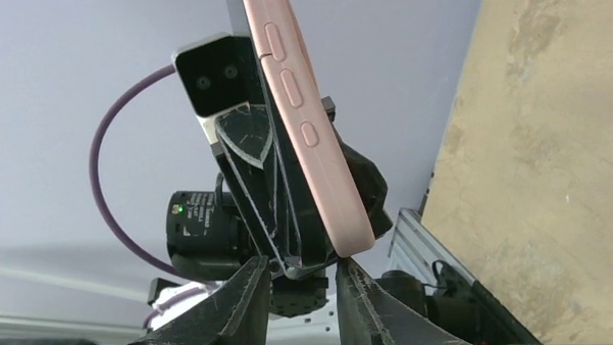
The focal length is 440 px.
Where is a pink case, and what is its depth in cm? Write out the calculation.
Pixel: (275, 34)
Edge pixels: (279, 112), (321, 97)
Span in pixels = sqrt((321 - 279)**2 + (112 - 97)**2) = 45 px
True span ~ 1.2 cm
Distance from the camera = focal length * true span / span in pixels = 440 * 1.2 / 45 = 11.7 cm
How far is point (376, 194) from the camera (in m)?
0.166
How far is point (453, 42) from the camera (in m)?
0.702
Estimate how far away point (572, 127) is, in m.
0.438
